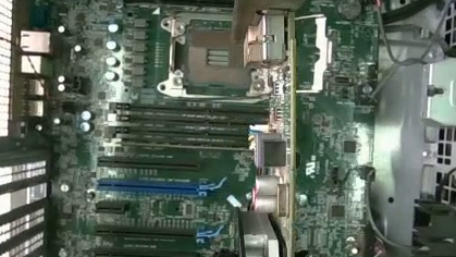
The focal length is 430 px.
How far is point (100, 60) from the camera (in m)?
0.377
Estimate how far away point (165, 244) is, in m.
0.382
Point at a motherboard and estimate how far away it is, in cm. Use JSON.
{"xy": [159, 112], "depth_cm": 37.8}
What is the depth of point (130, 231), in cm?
38.0
